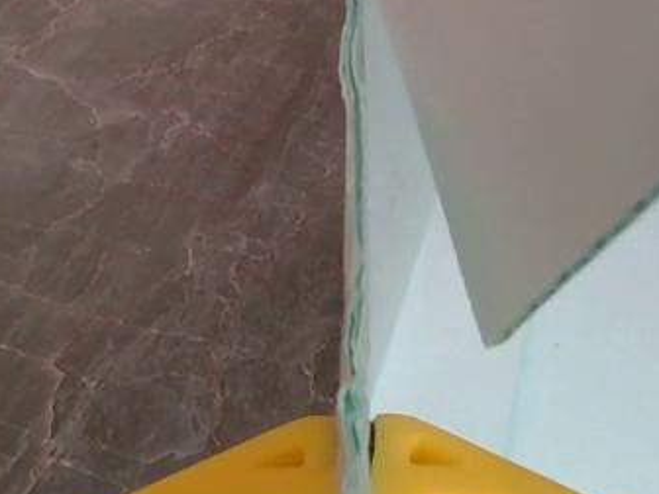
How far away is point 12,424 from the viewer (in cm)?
17.4

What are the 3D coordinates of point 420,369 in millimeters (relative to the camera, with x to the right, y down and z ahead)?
(22, 30, 191)

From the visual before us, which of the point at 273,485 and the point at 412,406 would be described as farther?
the point at 412,406

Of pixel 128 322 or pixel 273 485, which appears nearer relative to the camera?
pixel 273 485

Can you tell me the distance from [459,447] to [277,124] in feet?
0.56

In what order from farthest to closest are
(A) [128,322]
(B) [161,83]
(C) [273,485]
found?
(B) [161,83], (A) [128,322], (C) [273,485]

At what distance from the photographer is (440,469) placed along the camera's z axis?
7.9 cm

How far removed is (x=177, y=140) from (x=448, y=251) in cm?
8.7

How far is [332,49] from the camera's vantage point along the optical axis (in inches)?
10.48

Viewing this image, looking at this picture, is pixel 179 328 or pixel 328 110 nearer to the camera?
pixel 179 328

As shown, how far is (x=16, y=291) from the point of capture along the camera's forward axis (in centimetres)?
19.4

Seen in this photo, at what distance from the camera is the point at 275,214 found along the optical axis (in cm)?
21.8

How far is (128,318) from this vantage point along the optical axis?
193 mm

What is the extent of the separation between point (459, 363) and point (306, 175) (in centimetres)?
7.2

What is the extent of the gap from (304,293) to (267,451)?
4.74 inches

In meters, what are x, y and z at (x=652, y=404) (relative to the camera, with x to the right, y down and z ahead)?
(0.080, 0.039, 0.192)

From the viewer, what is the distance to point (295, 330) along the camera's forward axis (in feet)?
0.64

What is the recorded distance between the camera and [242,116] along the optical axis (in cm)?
24.1

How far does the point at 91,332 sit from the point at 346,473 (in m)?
0.13

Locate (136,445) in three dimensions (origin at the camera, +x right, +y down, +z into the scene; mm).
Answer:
(-42, 43, 174)

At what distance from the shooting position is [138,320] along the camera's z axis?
19.3cm

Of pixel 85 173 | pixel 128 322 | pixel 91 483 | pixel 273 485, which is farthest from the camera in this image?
pixel 85 173

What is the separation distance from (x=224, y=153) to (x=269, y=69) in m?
0.04
